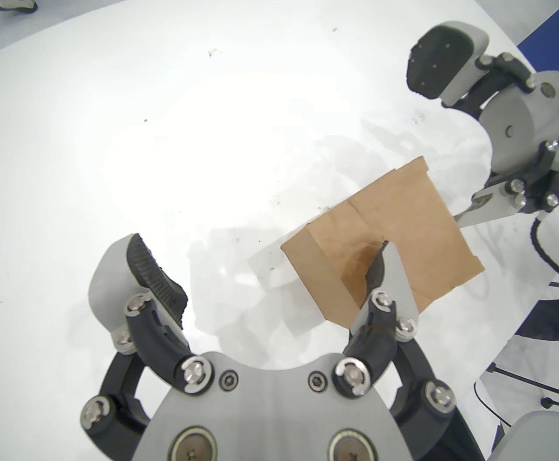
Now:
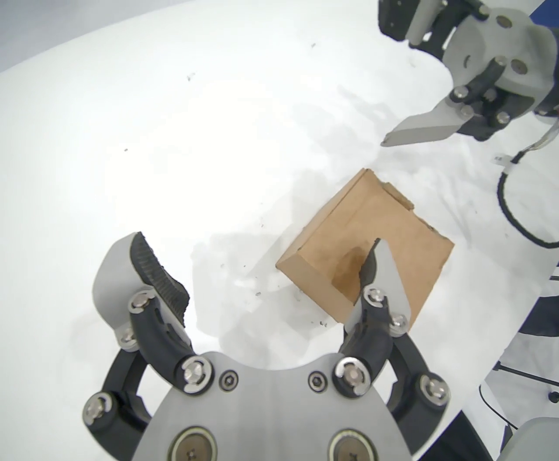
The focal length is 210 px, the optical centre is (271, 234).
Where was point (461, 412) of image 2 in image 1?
[454, 408]
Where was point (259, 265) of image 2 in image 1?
[261, 259]
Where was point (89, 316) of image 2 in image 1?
hidden
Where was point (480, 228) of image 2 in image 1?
[484, 228]
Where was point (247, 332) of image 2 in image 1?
[249, 327]
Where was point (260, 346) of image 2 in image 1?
[261, 341]
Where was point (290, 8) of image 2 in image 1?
out of view
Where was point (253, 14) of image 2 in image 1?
out of view
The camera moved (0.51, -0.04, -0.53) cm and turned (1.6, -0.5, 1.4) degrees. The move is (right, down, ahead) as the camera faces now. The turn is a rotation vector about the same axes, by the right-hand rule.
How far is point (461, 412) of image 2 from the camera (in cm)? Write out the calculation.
Match in image 1: (454, 408)
Lens distortion: too large to triangulate
Depth: about 47.5 cm
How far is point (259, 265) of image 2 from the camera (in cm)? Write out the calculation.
Match in image 1: (261, 259)
Lens distortion: small
With the camera's turn undone = (261, 259) rotated by (-1.6, 0.5, -1.4) degrees = (263, 265)
Parallax in x = 263 - 259 = 4 px, too small to triangulate
Depth: about 19.5 cm
